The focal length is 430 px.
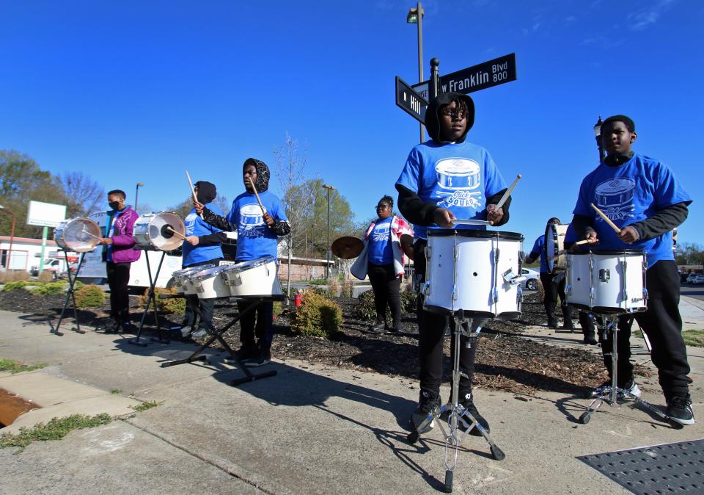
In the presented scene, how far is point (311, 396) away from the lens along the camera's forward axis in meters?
3.26

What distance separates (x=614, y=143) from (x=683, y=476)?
2171 millimetres

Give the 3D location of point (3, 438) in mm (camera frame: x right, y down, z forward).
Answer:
(-1996, 1089, 2443)

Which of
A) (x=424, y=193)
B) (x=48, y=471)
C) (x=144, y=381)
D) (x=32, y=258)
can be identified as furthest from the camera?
(x=32, y=258)

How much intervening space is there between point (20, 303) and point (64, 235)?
5842mm

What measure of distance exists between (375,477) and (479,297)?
3.30 feet

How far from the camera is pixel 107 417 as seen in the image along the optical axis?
2752 millimetres

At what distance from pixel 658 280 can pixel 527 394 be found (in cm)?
126

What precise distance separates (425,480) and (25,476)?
1920mm

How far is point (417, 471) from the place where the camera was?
212cm

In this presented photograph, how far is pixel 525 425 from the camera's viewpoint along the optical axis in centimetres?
273

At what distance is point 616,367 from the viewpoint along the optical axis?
9.95 ft

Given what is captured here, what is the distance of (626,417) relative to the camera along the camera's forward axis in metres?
2.89

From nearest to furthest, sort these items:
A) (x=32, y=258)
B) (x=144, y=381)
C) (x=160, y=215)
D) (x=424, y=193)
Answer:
1. (x=424, y=193)
2. (x=144, y=381)
3. (x=160, y=215)
4. (x=32, y=258)

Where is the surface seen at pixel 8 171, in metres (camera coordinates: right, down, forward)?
(-35.23, -7.78, 43.78)

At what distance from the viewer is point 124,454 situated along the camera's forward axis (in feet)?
7.44

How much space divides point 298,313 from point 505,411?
327 cm

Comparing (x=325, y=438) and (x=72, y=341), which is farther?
(x=72, y=341)

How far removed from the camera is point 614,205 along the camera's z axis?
123 inches

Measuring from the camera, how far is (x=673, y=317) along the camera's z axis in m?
2.99

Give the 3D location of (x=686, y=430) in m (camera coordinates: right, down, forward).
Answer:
(2.12, 1.16, 2.70)

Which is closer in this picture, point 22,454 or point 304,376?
point 22,454

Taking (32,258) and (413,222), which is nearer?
(413,222)
